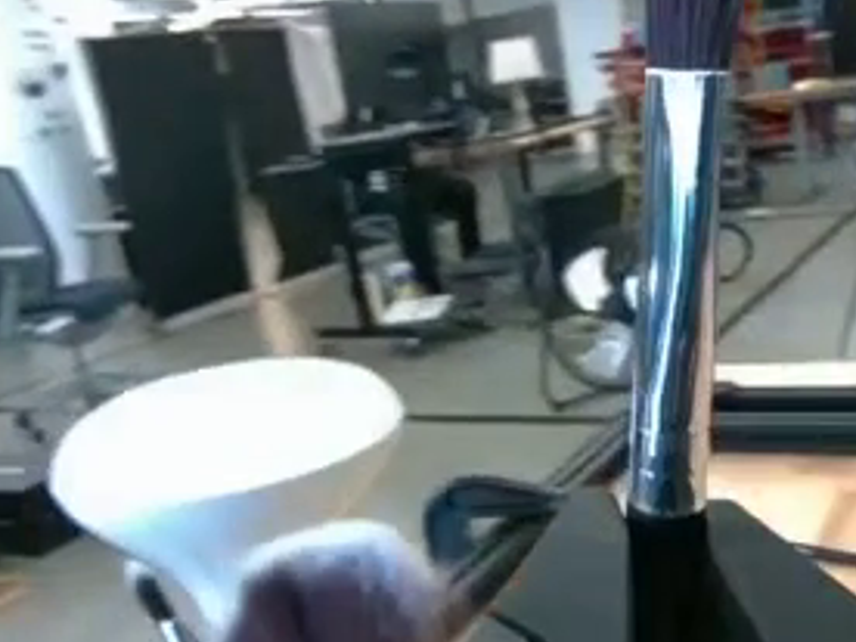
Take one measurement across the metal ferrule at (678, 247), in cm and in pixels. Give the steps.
Real size ≈ 4.0 cm
Opposite edges: (662, 516), (689, 74)
Size in pixels = √((689 - 662)² + (516 - 74)²) = 443 px
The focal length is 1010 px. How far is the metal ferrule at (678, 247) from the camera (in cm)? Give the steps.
Depth = focal length · real size / size in pixels = 1010 · 4.0 / 443 = 9.1 cm
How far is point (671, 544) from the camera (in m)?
0.09
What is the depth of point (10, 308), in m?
3.96
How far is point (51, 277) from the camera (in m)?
3.94
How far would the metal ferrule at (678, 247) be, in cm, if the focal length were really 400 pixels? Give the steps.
Depth = focal length · real size / size in pixels = 400 · 4.0 / 443 = 3.6 cm
